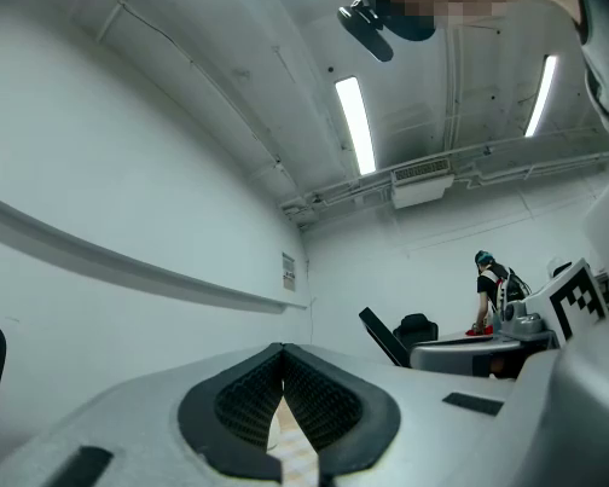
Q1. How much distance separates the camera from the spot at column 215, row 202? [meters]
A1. approx. 1.600 m

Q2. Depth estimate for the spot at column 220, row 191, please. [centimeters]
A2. approx. 170.0 cm

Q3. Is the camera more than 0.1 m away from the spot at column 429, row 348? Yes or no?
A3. yes

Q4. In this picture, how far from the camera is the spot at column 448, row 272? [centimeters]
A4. approx. 248.0 cm

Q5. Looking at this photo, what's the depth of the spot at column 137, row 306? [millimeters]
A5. approx. 832 mm

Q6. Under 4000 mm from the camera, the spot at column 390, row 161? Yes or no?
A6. yes

